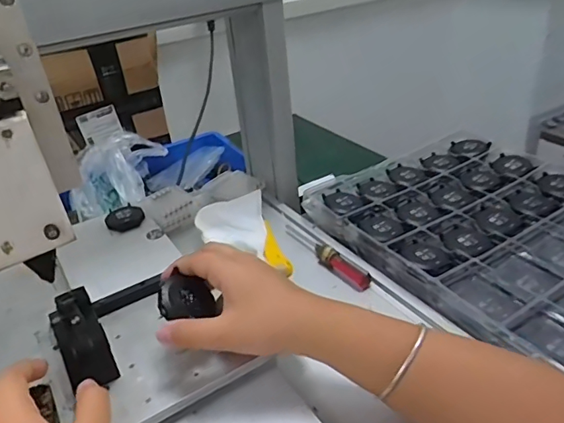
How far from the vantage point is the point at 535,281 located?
464 mm

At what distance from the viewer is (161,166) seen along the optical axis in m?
0.986

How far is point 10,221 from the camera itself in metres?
0.304

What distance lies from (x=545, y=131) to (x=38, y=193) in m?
1.130

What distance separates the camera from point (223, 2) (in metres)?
0.517

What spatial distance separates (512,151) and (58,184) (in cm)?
111.5

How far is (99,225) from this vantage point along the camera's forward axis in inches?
23.63

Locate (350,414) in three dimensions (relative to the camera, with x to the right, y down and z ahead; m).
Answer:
(0.052, 0.157, 0.372)

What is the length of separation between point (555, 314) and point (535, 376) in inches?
5.91

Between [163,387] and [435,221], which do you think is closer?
[163,387]

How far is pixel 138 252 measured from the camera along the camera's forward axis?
1.819 feet

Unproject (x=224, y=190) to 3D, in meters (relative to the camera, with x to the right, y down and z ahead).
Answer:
(-0.081, -0.030, 0.679)

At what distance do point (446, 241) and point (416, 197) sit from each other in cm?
9.8

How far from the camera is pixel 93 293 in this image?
0.506m

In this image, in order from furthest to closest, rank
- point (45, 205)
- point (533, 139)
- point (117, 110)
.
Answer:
point (533, 139)
point (117, 110)
point (45, 205)

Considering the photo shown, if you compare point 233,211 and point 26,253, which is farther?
point 233,211

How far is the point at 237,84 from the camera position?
0.649 metres

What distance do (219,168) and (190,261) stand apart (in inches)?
25.15

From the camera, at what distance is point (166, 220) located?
0.606 metres

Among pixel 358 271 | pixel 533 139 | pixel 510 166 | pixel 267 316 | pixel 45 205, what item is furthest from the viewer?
pixel 533 139

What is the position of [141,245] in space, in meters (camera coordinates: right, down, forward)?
(-0.166, 0.040, 0.565)

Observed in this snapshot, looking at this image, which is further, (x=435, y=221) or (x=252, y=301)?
(x=435, y=221)

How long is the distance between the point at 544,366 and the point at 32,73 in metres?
0.408
